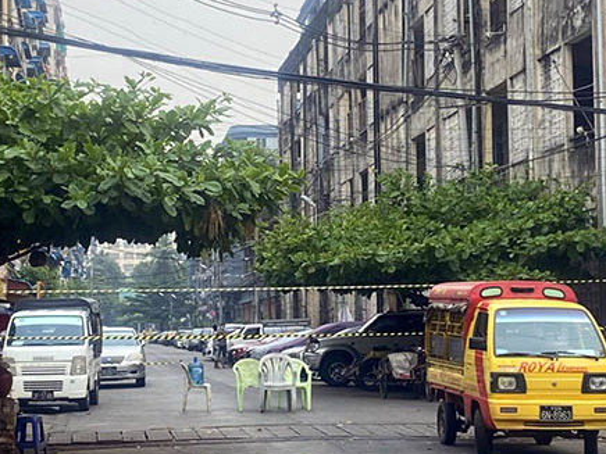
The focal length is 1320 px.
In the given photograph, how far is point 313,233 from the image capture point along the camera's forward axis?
33.9m

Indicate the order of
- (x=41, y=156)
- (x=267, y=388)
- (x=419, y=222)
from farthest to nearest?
(x=419, y=222) > (x=267, y=388) > (x=41, y=156)

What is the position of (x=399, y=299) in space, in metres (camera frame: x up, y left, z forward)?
(-2.16, -2.89, 39.58)

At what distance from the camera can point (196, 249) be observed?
55.8 ft

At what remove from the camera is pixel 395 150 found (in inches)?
1990

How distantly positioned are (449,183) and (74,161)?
20.0m

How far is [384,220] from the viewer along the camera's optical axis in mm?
33410

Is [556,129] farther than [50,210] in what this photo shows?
Yes

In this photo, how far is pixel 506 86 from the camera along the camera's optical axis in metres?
37.2

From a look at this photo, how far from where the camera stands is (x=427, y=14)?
147 ft

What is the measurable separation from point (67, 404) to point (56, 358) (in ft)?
9.16

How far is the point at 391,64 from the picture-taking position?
164 ft

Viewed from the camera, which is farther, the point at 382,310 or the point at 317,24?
the point at 317,24

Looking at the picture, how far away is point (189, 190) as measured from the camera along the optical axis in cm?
1526

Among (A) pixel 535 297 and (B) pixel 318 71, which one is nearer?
(A) pixel 535 297

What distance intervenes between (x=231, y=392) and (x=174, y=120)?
1897 centimetres

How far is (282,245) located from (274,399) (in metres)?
5.24

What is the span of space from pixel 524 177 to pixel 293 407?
11403 millimetres

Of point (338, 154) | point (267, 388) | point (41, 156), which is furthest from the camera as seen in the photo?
point (338, 154)

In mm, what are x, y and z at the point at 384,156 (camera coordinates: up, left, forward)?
(2811, -3218, 52231)

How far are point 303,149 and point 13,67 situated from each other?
788 inches

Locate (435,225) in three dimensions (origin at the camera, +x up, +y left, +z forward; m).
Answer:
(0.04, -3.23, 32.20)

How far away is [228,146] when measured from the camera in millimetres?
16633
